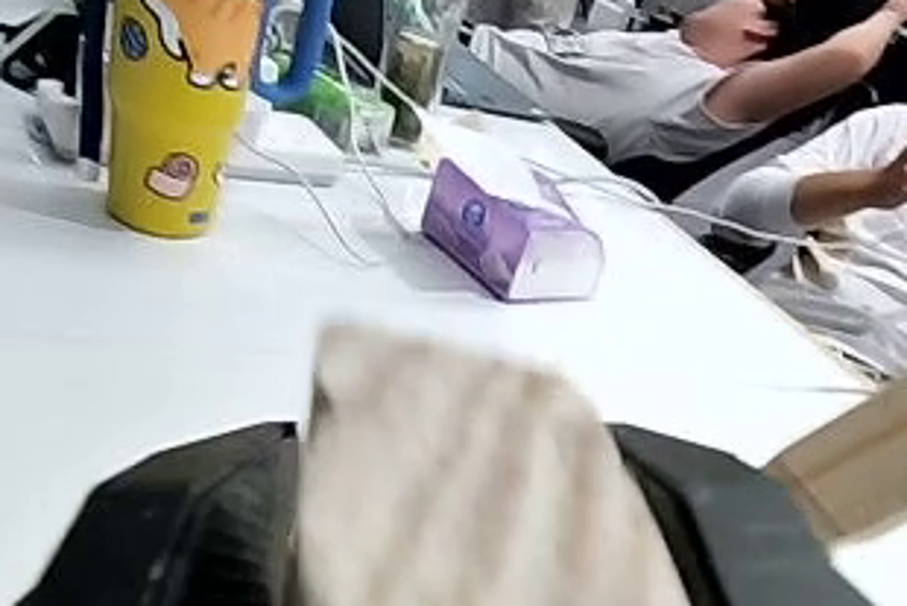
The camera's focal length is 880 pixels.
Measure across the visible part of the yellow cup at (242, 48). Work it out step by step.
Physical size ≈ 13.7 cm
Edge pixels: (111, 38), (321, 54)
Apparent size = √((321 − 111)² + (54 − 38)²) = 211 px
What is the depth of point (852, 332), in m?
1.203
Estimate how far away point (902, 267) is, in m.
1.216
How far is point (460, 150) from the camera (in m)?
0.630
